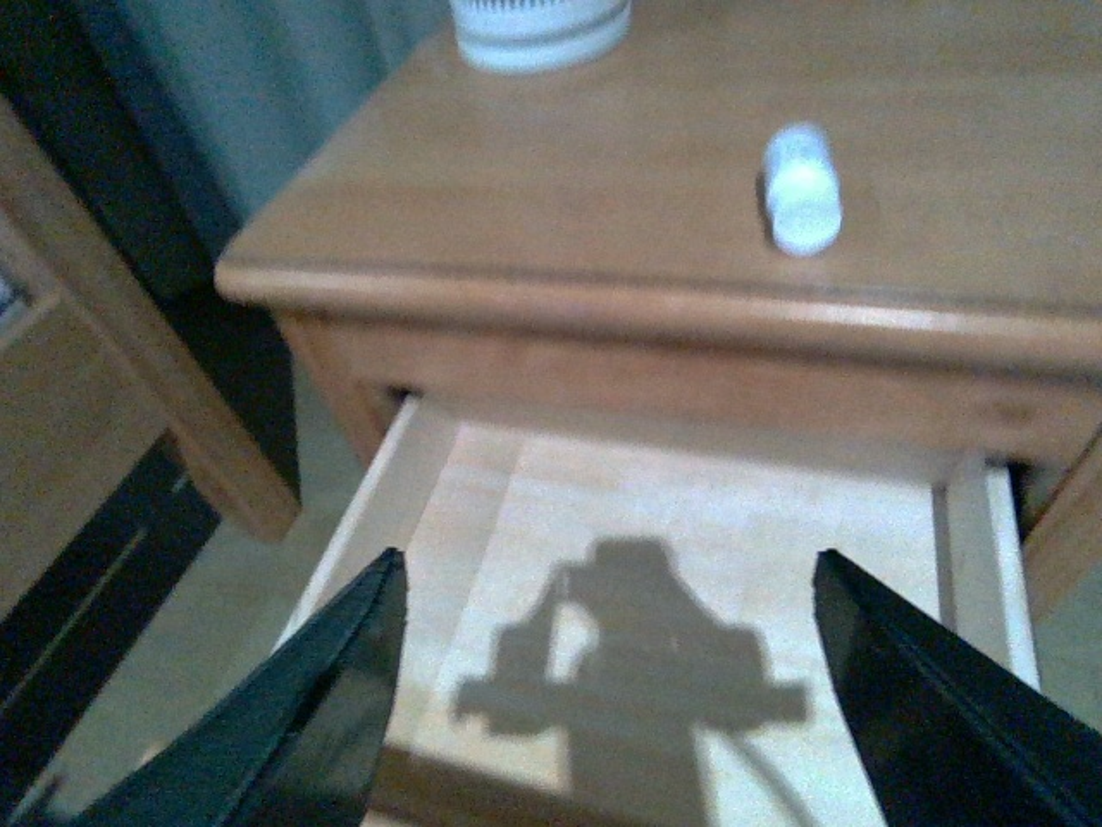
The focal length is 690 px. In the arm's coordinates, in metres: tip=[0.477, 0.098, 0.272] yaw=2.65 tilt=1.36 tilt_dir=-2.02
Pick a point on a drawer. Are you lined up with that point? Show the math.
Drawer: at (388, 481)
Going straight down, the gripper lands at: (648, 805)
Gap right in the picture ~ -0.150 m
Gap up in the picture ~ 0.235 m
Picture right, in the arm's axes = (cos(yaw), sin(yaw)) = (cos(2.65), sin(2.65)) = (-0.882, 0.472)
Picture up, in the arm's axes = (-sin(yaw), cos(yaw)) = (-0.472, -0.882)
Move = gap right * picture right + gap up * picture up = -0.150 * (-0.882, 0.472) + 0.235 * (-0.472, -0.882) = (0.021, -0.278) m
New position = tip + move = (0.477, 0.098) + (0.021, -0.278) = (0.498, -0.180) m
Distance to move = sqrt(0.021**2 + (-0.278)**2) = 0.279 m
Lined up (within 0.02 m)? 0.279 >= 0.02, so no
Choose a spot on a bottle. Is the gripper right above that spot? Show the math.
Bottle: at (803, 185)
Going straight down, the gripper lands at: (648, 805)
Gap right in the picture ~ 0.087 m
Gap up in the picture ~ 0.216 m
Picture right, in the arm's axes = (cos(yaw), sin(yaw)) = (cos(2.65), sin(2.65)) = (-0.882, 0.472)
Picture up, in the arm's axes = (-sin(yaw), cos(yaw)) = (-0.472, -0.882)
Move = gap right * picture right + gap up * picture up = 0.087 * (-0.882, 0.472) + 0.216 * (-0.472, -0.882) = (-0.179, -0.149) m
New position = tip + move = (0.477, 0.098) + (-0.179, -0.149) = (0.298, -0.051) m
Distance to move = sqrt((-0.179)**2 + (-0.149)**2) = 0.233 m
Lined up (within 0.02 m)? 0.233 >= 0.02, so no
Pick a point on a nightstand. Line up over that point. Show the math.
Nightstand: at (569, 190)
Going straight down, the gripper lands at: (648, 805)
Gap right in the picture ~ -0.012 m
Gap up in the picture ~ 0.286 m
Picture right, in the arm's axes = (cos(yaw), sin(yaw)) = (cos(2.65), sin(2.65)) = (-0.882, 0.472)
Picture up, in the arm's axes = (-sin(yaw), cos(yaw)) = (-0.472, -0.882)
Move = gap right * picture right + gap up * picture up = -0.012 * (-0.882, 0.472) + 0.286 * (-0.472, -0.882) = (-0.124, -0.258) m
New position = tip + move = (0.477, 0.098) + (-0.124, -0.258) = (0.353, -0.160) m
Distance to move = sqrt((-0.124)**2 + (-0.258)**2) = 0.286 m
Already lined up (within 0.02 m)? 0.286 >= 0.02, so no
